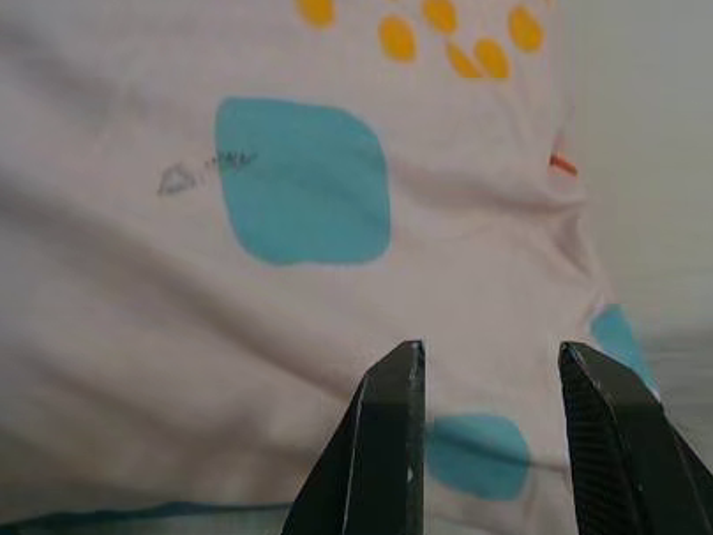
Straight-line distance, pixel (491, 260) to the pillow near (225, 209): 8.1 centimeters.
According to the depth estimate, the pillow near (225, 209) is 20.2 centimeters from the camera.
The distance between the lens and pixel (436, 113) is 22.2 centimeters.
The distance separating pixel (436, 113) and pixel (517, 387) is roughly 8.9 centimeters.
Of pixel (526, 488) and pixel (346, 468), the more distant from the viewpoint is pixel (526, 488).
